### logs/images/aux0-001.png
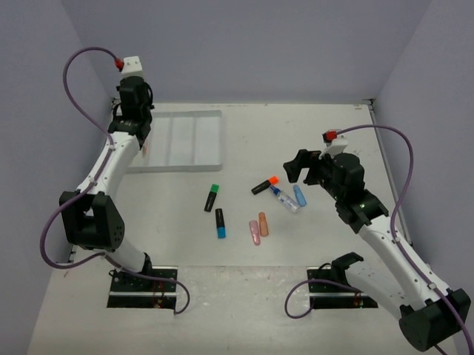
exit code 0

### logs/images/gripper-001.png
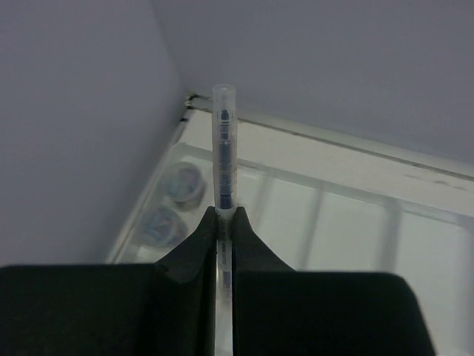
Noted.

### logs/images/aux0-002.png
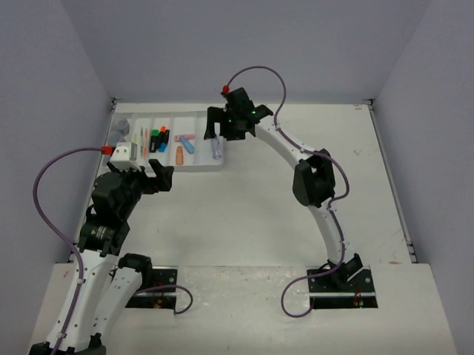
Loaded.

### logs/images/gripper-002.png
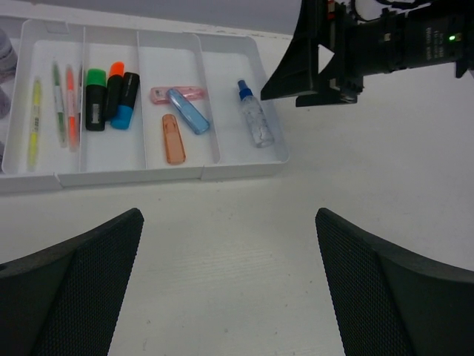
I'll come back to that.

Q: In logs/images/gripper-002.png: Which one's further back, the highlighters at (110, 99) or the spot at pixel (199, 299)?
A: The highlighters at (110, 99) is further away.
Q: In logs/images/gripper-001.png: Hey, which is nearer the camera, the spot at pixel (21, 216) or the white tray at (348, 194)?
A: Going with the spot at pixel (21, 216).
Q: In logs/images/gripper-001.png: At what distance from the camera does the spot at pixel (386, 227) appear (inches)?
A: About 15.8 inches.
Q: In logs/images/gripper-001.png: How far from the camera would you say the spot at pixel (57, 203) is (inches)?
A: Close to 13.9 inches.
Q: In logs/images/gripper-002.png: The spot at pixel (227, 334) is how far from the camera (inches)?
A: I'd estimate 13.8 inches.
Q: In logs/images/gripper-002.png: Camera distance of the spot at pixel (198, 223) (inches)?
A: Roughly 15.8 inches.
